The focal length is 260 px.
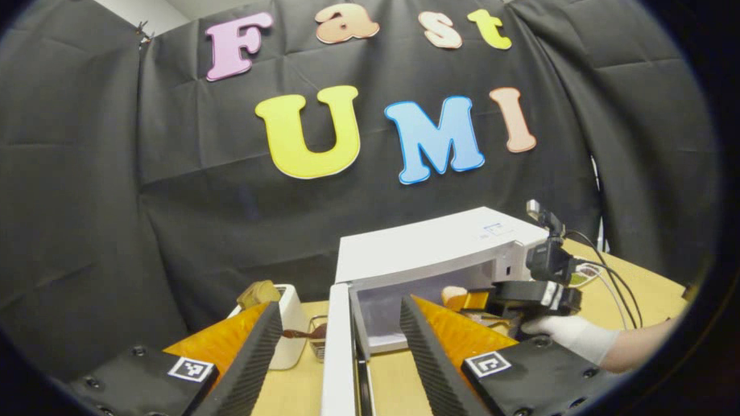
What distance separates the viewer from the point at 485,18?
885 mm

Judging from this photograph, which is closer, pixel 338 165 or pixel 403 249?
pixel 403 249

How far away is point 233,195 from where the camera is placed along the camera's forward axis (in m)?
0.732

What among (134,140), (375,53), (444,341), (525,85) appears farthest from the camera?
(525,85)

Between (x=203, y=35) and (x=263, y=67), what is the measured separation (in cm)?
39.3

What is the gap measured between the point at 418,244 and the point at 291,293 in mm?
339

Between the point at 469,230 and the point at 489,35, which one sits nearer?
the point at 469,230

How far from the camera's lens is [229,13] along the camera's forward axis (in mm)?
690

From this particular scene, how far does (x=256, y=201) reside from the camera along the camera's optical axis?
29.65 inches

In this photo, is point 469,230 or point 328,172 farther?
point 328,172

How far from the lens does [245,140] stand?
0.737 metres

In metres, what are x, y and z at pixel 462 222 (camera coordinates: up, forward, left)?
(-0.045, 0.625, -0.236)

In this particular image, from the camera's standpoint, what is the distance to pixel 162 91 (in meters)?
0.642

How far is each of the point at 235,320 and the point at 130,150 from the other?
90.4 centimetres

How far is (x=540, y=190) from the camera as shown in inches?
36.84

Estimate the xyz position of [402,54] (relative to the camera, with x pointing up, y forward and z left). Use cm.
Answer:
(67.3, 83.5, -15.0)

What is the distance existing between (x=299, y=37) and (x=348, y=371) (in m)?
1.128

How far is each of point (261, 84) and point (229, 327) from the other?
91.7cm

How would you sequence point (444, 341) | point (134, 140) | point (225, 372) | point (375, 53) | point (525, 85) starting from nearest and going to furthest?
point (225, 372)
point (444, 341)
point (134, 140)
point (375, 53)
point (525, 85)

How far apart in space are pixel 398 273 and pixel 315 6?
1176 millimetres

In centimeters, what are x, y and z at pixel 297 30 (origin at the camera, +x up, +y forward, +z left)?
(80.4, 76.3, 26.3)

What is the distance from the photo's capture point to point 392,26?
816 millimetres

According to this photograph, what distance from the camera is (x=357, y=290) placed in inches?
17.00
